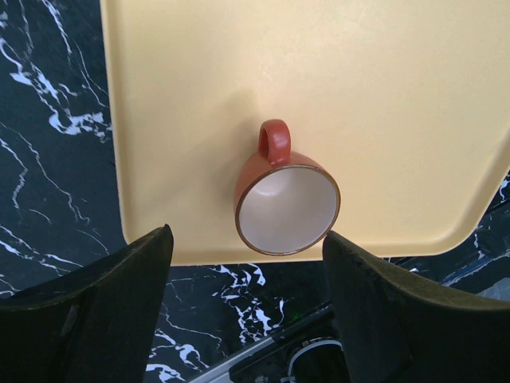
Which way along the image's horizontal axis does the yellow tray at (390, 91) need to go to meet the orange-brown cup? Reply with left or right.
Left.
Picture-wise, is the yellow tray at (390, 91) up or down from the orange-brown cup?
Up.
